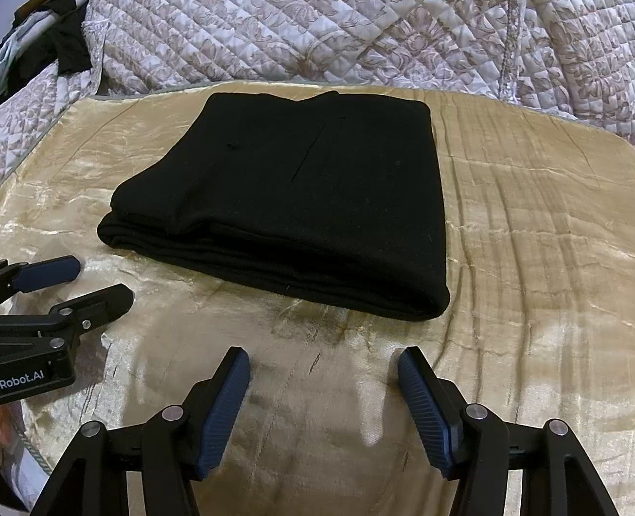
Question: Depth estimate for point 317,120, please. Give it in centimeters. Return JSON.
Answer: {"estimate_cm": 20.7}

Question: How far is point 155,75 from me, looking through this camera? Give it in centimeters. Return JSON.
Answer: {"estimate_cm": 42.6}

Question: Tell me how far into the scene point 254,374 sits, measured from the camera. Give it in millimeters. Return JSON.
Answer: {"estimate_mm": 113}

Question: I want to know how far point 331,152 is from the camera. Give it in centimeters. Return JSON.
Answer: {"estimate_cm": 17.6}

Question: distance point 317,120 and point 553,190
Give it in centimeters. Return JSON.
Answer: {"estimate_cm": 19.0}

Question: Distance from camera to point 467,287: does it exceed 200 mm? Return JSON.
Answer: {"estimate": false}

